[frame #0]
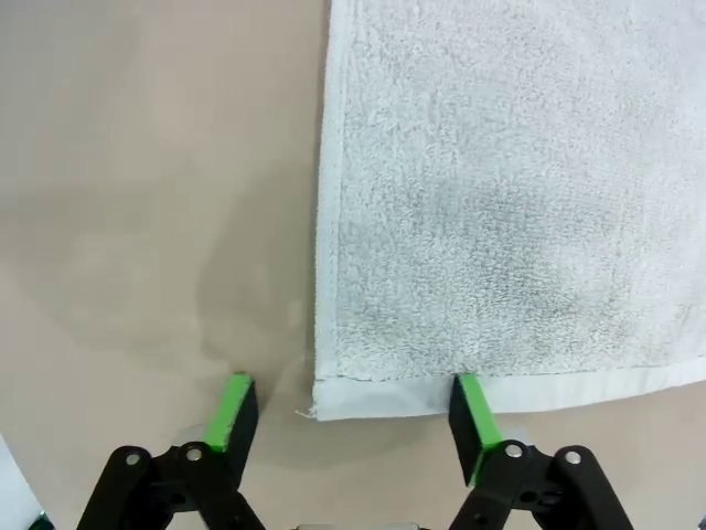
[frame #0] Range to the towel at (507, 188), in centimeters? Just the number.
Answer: 12.1
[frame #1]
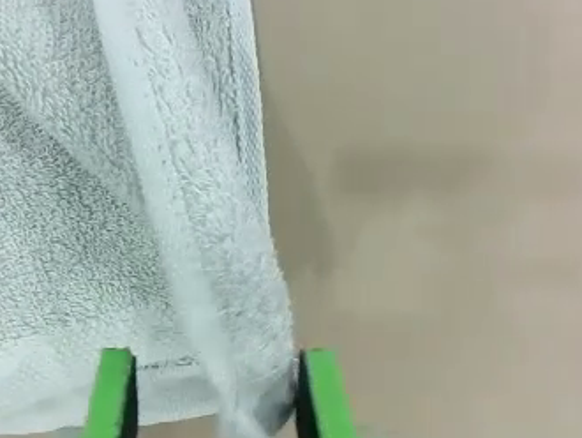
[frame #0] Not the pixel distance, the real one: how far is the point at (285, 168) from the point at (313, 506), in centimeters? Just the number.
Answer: 14.8
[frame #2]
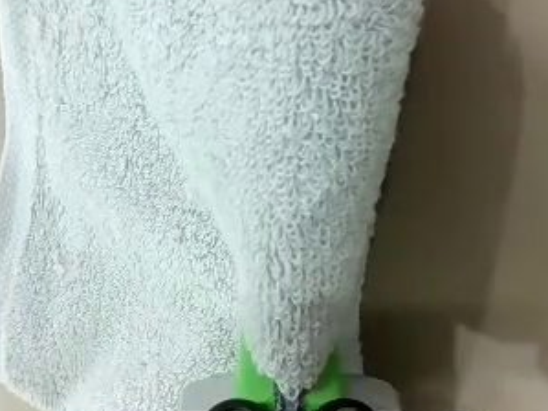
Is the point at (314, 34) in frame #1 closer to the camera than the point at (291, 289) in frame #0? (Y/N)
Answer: N
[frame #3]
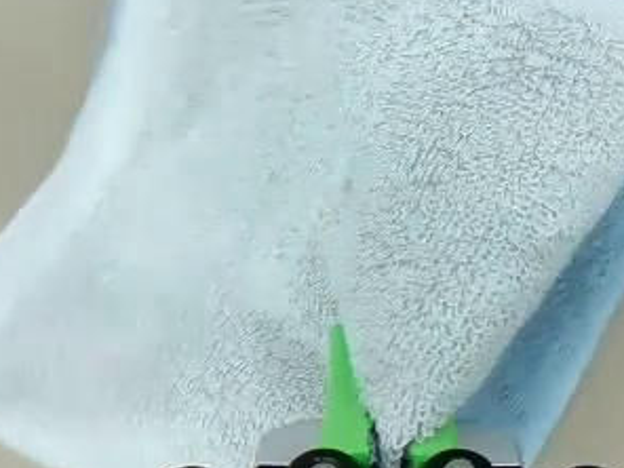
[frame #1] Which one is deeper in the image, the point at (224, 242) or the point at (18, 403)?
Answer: point at (18, 403)
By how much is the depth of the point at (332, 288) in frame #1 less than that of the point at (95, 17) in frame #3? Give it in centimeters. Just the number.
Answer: 5.4
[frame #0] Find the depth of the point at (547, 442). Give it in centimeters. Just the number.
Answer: 16.0
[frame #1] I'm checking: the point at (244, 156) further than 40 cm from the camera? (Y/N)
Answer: N
